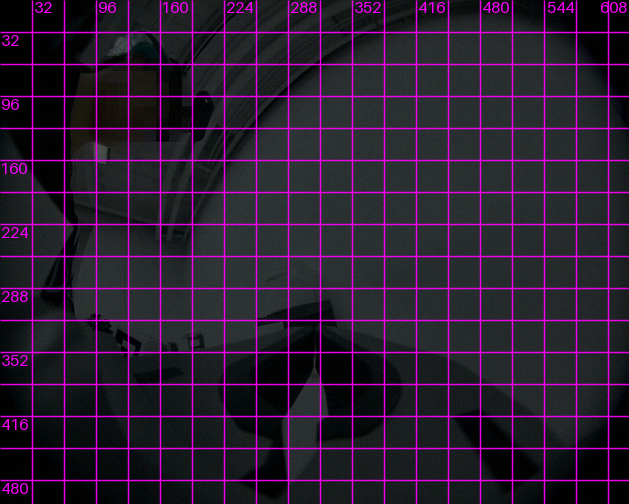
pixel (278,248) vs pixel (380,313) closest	Pixel (380,313)
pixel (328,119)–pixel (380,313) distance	0.645 meters
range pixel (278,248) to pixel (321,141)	0.389 meters
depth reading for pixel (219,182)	1.177 meters
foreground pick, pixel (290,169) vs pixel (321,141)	Pixel (321,141)
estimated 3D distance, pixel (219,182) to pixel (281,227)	1.189 meters
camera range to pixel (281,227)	0.475 meters
